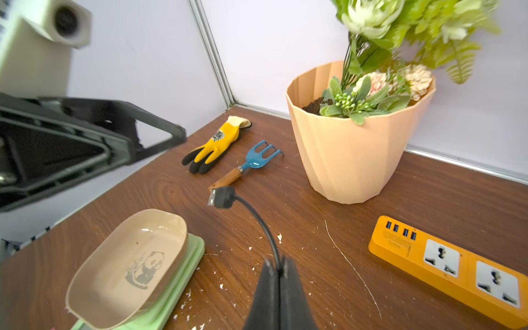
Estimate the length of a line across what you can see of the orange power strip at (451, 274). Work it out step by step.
Physical size ≈ 5.6 cm
Edge pixels: (444, 292), (463, 248)
Apparent size = sqrt((463 - 444)^2 + (292 - 248)^2) = 48 px
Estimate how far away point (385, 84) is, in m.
0.225
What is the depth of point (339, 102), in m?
0.228
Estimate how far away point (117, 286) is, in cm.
28.4
